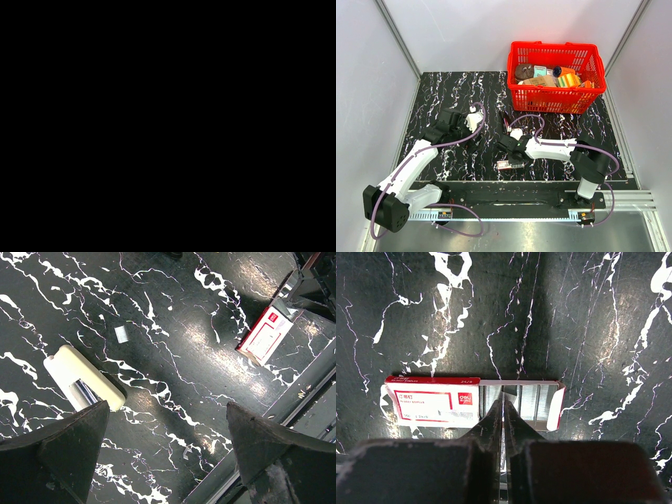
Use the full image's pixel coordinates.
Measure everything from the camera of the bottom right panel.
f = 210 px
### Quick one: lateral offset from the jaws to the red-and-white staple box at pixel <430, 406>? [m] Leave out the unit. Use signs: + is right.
-0.054

